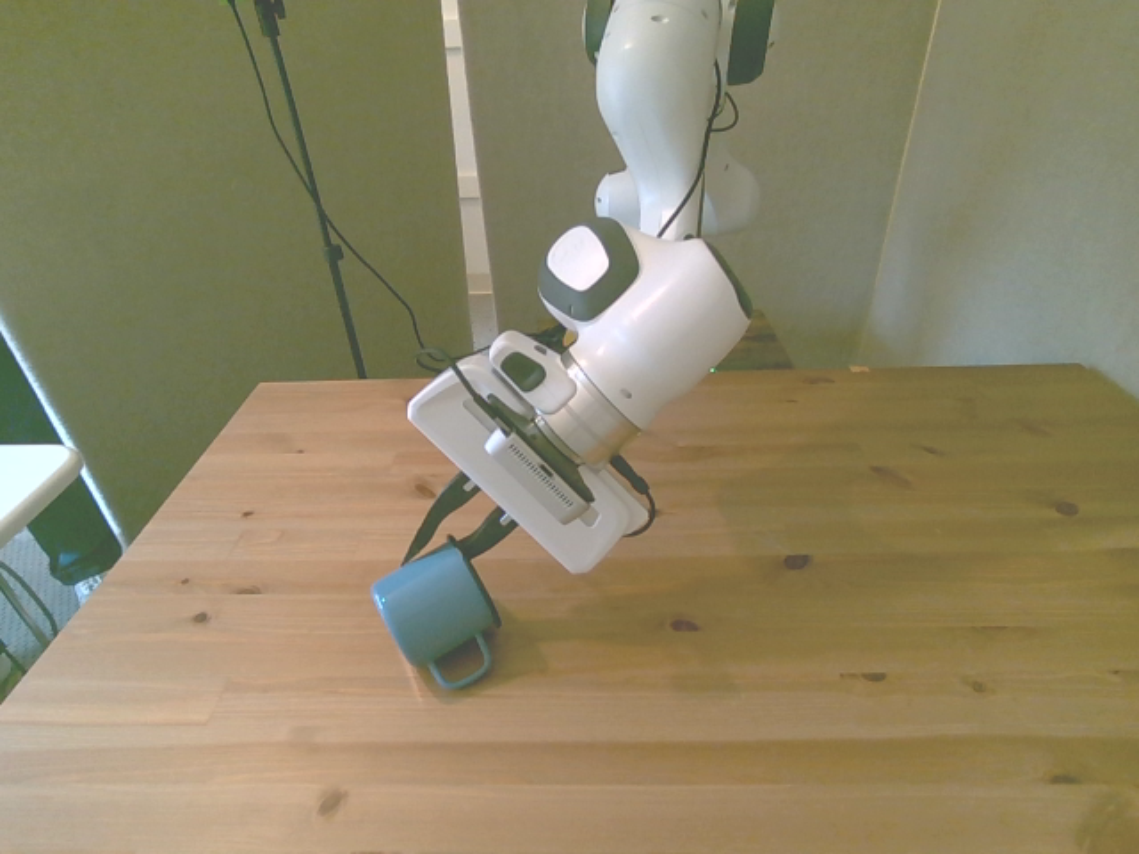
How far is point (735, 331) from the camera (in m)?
0.507
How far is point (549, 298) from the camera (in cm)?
55.8
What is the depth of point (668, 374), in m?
0.503
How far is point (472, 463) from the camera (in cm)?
54.2
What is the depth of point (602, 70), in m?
0.641
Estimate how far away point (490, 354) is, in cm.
50.8
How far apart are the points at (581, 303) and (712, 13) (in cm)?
32.3
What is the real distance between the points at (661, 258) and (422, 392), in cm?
20.4
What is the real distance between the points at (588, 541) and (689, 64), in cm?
42.5
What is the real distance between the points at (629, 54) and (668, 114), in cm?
6.1
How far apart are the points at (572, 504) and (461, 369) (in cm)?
13.7
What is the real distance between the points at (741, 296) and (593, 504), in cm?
19.4
